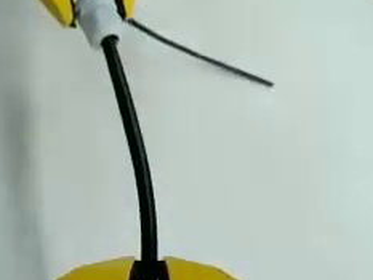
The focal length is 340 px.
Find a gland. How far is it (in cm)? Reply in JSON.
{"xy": [95, 19], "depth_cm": 16.3}
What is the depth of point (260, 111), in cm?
35.5
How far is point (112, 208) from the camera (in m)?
0.247
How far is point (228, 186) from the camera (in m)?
0.283
